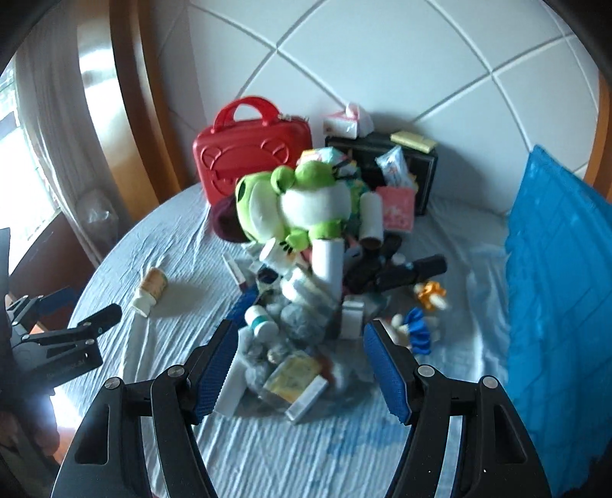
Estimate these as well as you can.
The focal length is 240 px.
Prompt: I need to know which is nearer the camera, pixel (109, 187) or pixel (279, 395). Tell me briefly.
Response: The nearer one is pixel (279, 395).

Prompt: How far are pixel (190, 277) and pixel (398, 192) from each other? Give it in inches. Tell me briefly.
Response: 18.7 inches

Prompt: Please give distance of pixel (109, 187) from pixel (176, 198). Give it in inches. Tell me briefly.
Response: My estimate is 28.3 inches.

